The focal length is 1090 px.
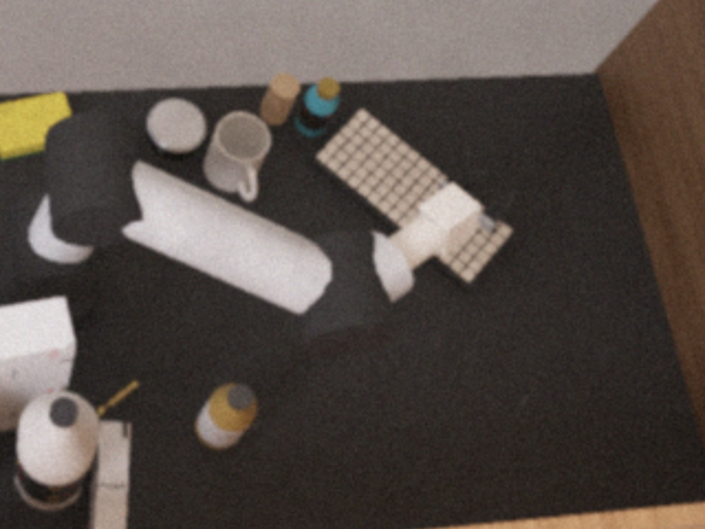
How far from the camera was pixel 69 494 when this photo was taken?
4.131ft

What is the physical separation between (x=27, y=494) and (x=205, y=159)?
552 millimetres

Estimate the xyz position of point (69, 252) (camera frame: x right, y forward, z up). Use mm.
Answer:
(-329, 1244, 17)

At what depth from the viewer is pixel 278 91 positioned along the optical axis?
5.172 ft

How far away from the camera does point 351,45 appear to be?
8.864 feet

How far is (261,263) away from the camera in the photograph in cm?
120.1

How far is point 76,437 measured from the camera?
1095 mm

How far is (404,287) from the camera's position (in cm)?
127.4

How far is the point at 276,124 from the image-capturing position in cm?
164.0

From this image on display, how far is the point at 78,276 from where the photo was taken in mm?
1273

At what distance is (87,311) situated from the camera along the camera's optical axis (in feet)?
4.600

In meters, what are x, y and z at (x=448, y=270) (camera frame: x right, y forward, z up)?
(0.131, 1.611, -0.009)

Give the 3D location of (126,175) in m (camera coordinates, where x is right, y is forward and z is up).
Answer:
(-0.239, 1.147, 0.097)
